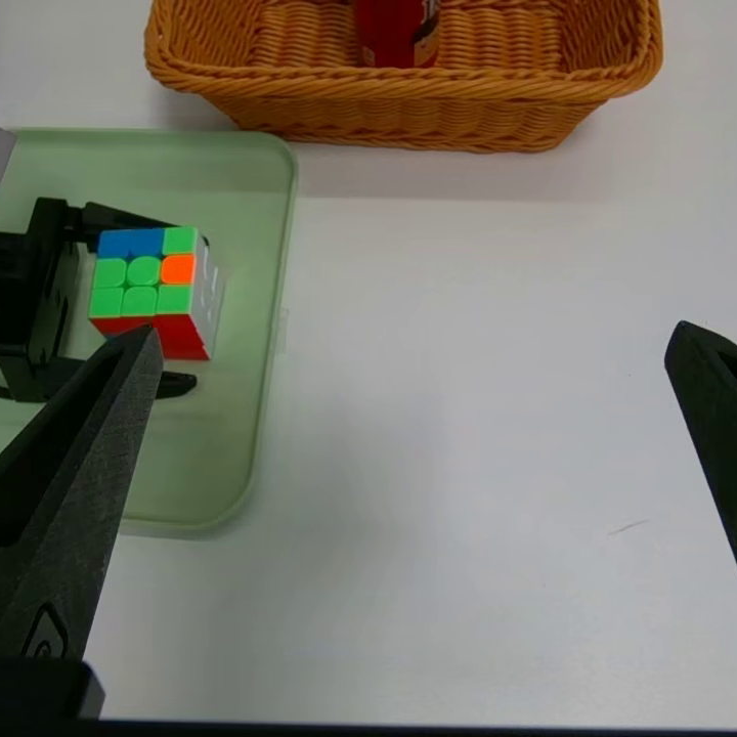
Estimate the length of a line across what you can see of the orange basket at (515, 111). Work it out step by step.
Physical span: about 27.9 cm
Edge pixels: (154, 76), (653, 76)
Span in the image = 653 - 154 = 499 px
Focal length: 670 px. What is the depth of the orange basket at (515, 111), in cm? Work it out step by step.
Depth = focal length * physical span / span in the image = 670 * 27.9 / 499 = 37.5 cm
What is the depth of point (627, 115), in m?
0.46
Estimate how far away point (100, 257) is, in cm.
36.4
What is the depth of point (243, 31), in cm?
48.3
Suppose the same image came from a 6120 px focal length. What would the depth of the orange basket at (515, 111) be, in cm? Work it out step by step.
Depth = focal length * physical span / span in the image = 6120 * 27.9 / 499 = 342.2 cm
